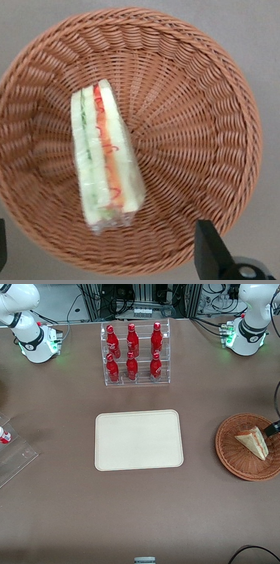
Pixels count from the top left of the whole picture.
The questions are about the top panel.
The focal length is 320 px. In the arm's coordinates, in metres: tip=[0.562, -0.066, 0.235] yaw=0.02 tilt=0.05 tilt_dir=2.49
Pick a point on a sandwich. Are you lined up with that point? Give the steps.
Sandwich: at (105, 159)
Going straight down, the gripper lands at: (118, 158)
Error right in the picture ≈ -0.012 m
Error up in the picture ≈ -0.001 m
Picture right, in the arm's axes = (cos(yaw), sin(yaw)) = (cos(0.02), sin(0.02)) = (1.000, 0.020)
Picture up, in the arm's axes = (-sin(yaw), cos(yaw)) = (-0.020, 1.000)
Move = error right × picture right + error up × picture up = -0.012 × (1.000, 0.020) + (-0.001) × (-0.020, 1.000) = (-0.012, -0.001) m
Target = tip + move = (0.562, -0.066) + (-0.012, -0.001) = (0.550, -0.067) m
Length of the move = √((-0.012)² + (-0.001)²) = 0.012 m
Lined up (within 0.02 m)? 0.012 < 0.02, so yes
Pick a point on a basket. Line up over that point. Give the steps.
Basket: at (207, 126)
Going straight down, the gripper lands at: (118, 158)
Error right in the picture ≈ 0.100 m
Error up in the picture ≈ 0.016 m
Picture right, in the arm's axes = (cos(yaw), sin(yaw)) = (cos(0.02), sin(0.02)) = (1.000, 0.020)
Picture up, in the arm's axes = (-sin(yaw), cos(yaw)) = (-0.020, 1.000)
Move = error right × picture right + error up × picture up = 0.100 × (1.000, 0.020) + 0.016 × (-0.020, 1.000) = (0.100, 0.018) m
Target = tip + move = (0.562, -0.066) + (0.100, 0.018) = (0.662, -0.048) m
Length of the move = √(0.100² + 0.018²) = 0.102 m
Lined up before the move (within 0.02 m)? 0.102 ≥ 0.02, so no
